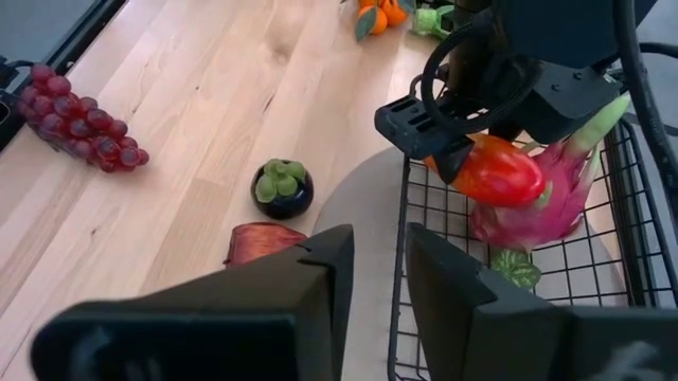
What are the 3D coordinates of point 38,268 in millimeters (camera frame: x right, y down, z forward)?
(-271, 73, 309)

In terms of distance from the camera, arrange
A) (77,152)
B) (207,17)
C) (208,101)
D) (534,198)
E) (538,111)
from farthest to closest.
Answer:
(207,17)
(208,101)
(77,152)
(534,198)
(538,111)

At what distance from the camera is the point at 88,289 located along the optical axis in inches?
12.15

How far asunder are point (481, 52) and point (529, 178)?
4.83 inches

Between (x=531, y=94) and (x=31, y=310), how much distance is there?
431 millimetres

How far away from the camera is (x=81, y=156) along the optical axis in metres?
0.344

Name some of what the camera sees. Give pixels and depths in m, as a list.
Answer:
- green-topped dark fruit (282, 189): 0.328 m
- pink dragon fruit (556, 196): 0.328 m
- red fruit (265, 243): 0.302 m

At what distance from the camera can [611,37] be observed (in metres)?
0.161

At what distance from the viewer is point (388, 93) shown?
0.482m

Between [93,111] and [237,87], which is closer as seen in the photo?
[93,111]

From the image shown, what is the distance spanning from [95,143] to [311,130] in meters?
0.232

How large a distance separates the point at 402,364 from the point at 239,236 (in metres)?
0.198

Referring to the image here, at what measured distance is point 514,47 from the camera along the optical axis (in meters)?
0.172

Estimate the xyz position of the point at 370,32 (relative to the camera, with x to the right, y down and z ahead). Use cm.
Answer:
(5.3, -23.3, 50.8)

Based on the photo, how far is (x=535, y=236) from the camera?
0.342m

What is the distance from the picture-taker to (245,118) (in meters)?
0.422

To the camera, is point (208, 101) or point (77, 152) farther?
point (208, 101)

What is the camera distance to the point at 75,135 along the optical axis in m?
0.339
